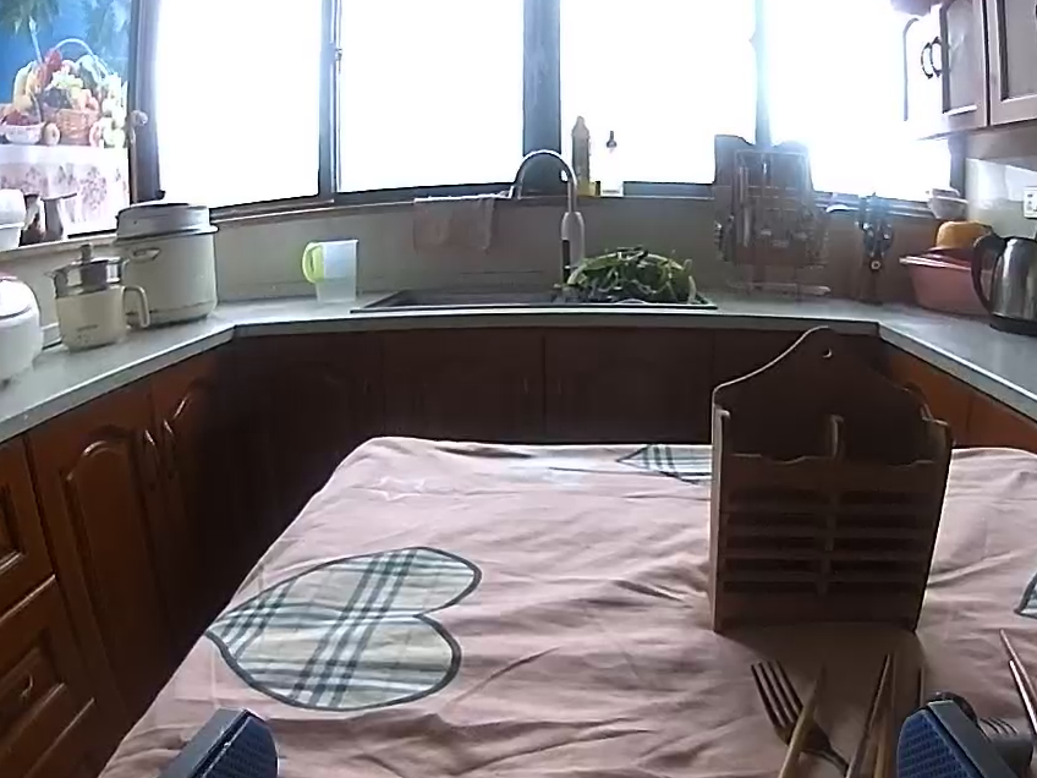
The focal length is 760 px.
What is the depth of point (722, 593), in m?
0.468
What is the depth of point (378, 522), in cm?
62.2
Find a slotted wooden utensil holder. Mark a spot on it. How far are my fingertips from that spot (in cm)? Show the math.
Where the fingertips would meet: at (580, 689), depth ≈ 13.1 cm
Slotted wooden utensil holder: at (832, 459), depth ≈ 43.2 cm
Forward = object depth − fingertip depth = 43.2 − 13.1 = 30.1 cm
Right of the fingertips ≈ 14.9 cm
Down from the fingertips ≈ -5.4 cm
Distance = √(forward² + right² + down²) = √(30.1² + 14.9² + (-5.4)²) = 34.0 cm
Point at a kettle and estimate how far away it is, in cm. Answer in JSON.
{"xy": [1015, 294], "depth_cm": 147.5}
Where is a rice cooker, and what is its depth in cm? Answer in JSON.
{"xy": [165, 244], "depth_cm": 151.6}
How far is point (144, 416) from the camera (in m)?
1.231
